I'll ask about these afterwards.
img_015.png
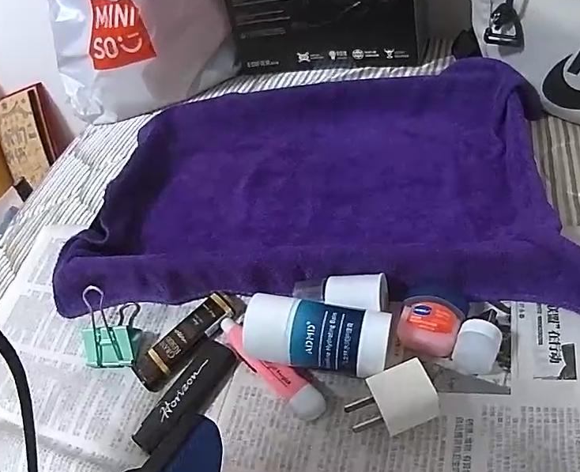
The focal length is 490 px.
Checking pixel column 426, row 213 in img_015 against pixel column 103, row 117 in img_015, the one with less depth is pixel column 426, row 213 in img_015.
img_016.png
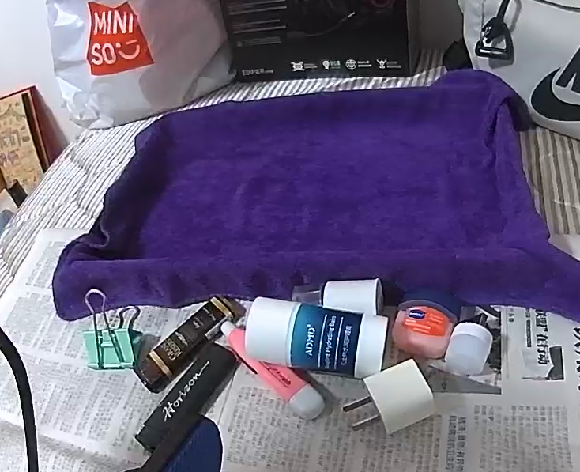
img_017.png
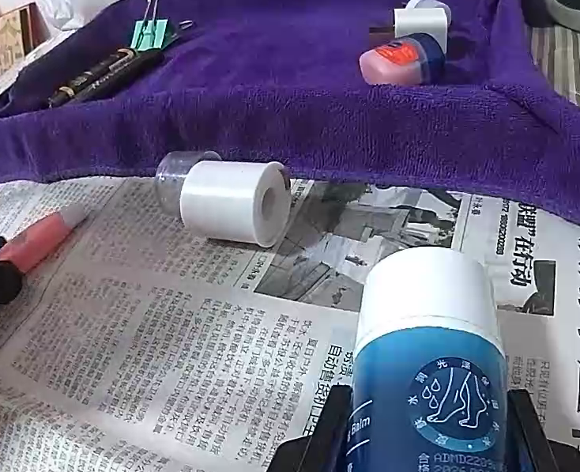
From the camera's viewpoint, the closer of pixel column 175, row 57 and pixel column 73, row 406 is pixel column 73, row 406.
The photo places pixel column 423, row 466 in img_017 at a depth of 7.5 cm.
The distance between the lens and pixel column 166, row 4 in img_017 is 37.9 cm.
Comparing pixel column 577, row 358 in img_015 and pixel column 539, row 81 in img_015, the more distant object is pixel column 539, row 81 in img_015.
